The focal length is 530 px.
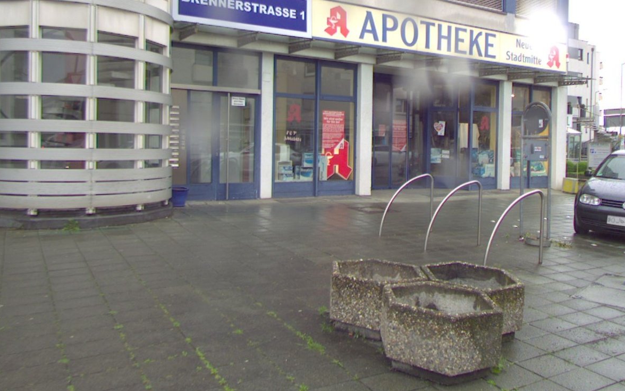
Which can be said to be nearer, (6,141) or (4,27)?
(4,27)

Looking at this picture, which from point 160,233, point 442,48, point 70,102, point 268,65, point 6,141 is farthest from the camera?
point 442,48

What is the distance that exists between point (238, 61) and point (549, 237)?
7.84 metres

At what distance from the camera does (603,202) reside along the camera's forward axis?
812 cm

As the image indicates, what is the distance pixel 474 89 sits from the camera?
1749cm

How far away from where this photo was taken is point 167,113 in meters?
10.1

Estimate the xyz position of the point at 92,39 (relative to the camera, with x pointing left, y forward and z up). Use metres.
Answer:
(3.57, 8.53, 2.44)

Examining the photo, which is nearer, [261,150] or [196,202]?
[196,202]

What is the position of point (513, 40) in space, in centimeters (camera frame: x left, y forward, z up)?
(-565, 1435, 419)

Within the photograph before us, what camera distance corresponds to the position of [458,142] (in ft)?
48.5

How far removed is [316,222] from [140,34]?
12.8 feet

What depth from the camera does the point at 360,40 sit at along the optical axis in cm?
1188

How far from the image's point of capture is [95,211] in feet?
25.1

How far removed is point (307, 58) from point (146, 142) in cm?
399

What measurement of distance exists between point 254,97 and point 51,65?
405cm

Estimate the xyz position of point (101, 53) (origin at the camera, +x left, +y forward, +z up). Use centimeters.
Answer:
(299, 746, 194)

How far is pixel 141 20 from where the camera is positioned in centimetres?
782

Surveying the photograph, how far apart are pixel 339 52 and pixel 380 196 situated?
10.9ft

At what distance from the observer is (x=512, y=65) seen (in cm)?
1462

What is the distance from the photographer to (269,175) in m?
11.4

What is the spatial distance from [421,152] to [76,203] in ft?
33.5

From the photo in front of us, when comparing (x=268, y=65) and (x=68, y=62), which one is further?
(x=268, y=65)

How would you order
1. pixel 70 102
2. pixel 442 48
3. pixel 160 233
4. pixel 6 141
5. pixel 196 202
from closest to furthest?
pixel 160 233
pixel 70 102
pixel 6 141
pixel 196 202
pixel 442 48
